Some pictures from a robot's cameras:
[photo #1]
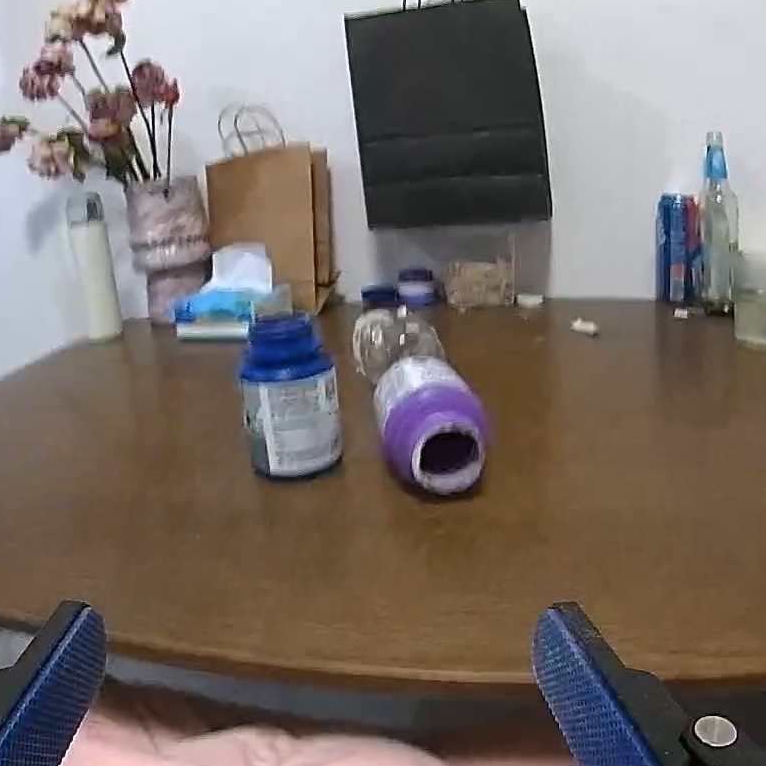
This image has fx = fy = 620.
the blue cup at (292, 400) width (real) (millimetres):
61
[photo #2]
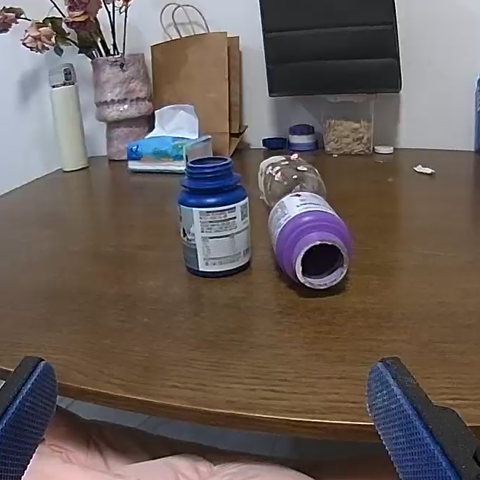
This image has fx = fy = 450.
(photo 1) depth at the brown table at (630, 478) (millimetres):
348
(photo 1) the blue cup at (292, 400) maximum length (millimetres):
104
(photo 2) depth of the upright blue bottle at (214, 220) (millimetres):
378
